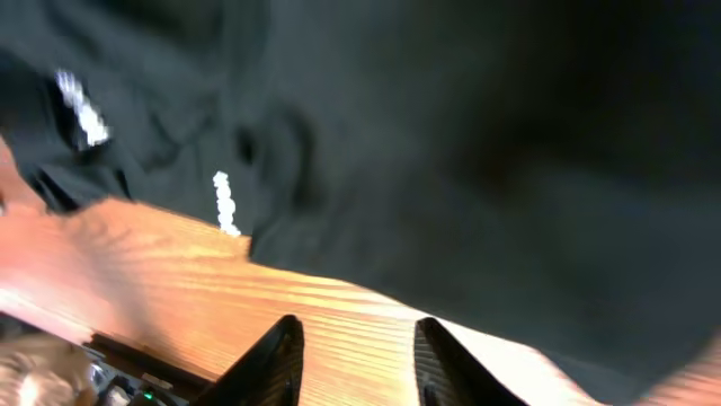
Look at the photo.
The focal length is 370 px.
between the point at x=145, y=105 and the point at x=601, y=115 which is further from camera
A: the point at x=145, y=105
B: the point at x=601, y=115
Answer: A
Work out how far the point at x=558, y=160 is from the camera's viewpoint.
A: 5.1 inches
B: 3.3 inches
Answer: A
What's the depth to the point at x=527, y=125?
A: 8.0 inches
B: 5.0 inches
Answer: B
